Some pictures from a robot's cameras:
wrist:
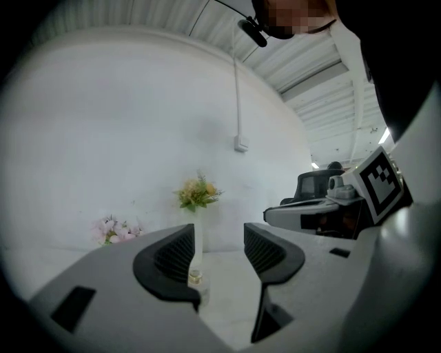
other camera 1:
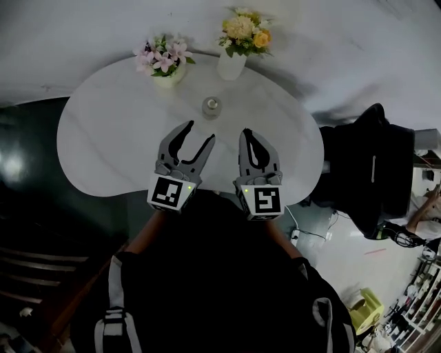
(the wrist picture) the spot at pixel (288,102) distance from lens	130 cm
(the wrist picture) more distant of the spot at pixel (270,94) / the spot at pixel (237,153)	the spot at pixel (270,94)
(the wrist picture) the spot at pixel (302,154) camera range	140 cm
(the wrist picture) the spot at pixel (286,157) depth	102 cm
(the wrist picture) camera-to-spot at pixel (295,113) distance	159 cm
